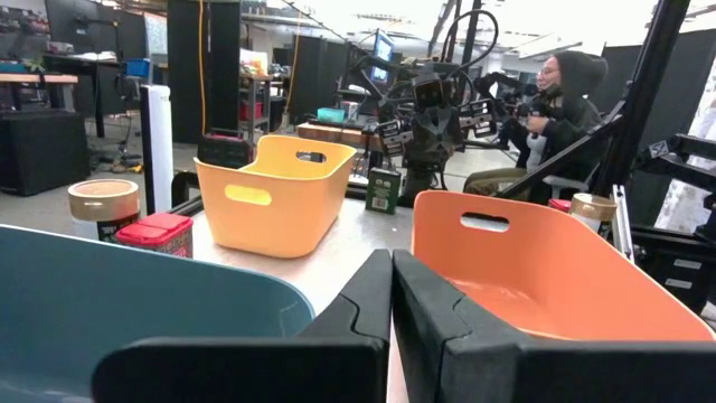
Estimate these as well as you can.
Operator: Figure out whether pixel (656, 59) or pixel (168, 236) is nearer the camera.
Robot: pixel (168, 236)
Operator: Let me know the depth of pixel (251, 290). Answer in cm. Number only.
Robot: 22.6
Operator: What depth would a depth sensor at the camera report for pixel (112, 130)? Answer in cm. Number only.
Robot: 442.9
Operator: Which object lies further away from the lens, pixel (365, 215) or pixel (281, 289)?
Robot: pixel (365, 215)
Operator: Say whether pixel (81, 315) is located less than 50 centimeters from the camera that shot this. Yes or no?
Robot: yes
